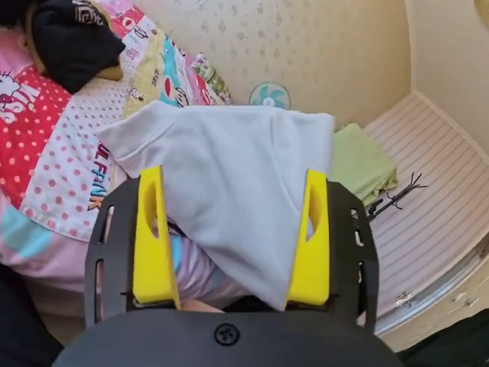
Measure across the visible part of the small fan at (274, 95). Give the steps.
Real span ≈ 33.8 cm
Edges: (251, 92), (289, 97)
Apparent span = sqrt((289 - 251)^2 + (97 - 92)^2) = 38 px
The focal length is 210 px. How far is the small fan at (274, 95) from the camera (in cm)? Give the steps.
Depth = focal length * real span / apparent span = 210 * 33.8 / 38 = 186.8 cm
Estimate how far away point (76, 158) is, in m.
0.258
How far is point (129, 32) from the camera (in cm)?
78.3
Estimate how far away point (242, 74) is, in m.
1.796
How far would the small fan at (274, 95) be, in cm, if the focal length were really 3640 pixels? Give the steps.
Depth = focal length * real span / apparent span = 3640 * 33.8 / 38 = 3237.7 cm
